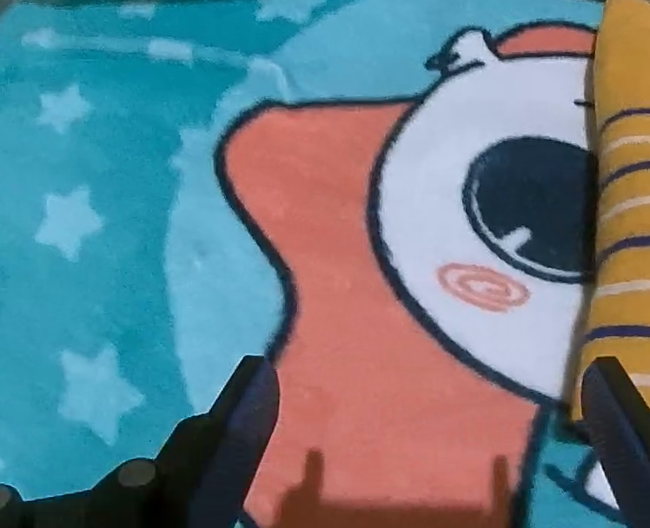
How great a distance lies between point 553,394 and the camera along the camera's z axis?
0.23m

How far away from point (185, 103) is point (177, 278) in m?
0.14

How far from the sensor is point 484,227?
274 millimetres

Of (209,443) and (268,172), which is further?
(268,172)

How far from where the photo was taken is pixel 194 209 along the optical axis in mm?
311

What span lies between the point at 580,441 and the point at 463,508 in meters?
0.06

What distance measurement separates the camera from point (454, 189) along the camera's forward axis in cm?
28.6

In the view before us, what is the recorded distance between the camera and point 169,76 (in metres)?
0.37

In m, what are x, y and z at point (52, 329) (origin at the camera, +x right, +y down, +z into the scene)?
(-0.165, 0.041, 0.289)

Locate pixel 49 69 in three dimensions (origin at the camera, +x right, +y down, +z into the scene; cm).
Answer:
(-25.1, -16.0, 40.5)

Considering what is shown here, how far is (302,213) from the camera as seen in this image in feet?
0.97

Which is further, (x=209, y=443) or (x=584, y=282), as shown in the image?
(x=584, y=282)

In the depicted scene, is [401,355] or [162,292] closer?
[401,355]

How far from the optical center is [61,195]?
13.24 inches

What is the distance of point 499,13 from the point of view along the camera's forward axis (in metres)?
0.36

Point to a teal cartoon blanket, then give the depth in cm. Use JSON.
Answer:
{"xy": [29, 249], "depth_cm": 32.0}

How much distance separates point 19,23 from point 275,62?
1.072ft

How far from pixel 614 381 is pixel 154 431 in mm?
223
